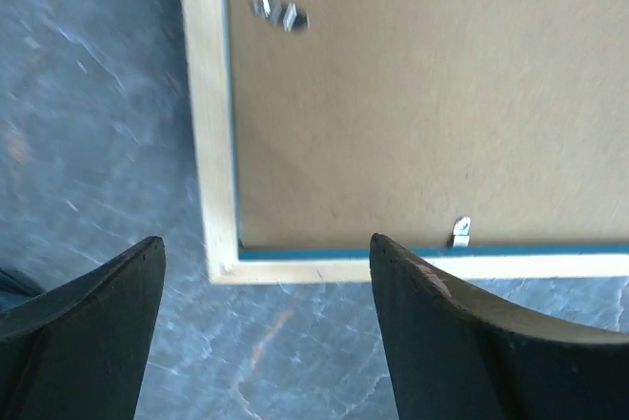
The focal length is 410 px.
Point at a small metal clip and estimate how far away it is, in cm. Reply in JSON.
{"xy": [461, 228], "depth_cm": 21.0}
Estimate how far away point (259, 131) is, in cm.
18.9
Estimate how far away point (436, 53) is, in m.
0.17
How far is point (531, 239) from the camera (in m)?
0.21
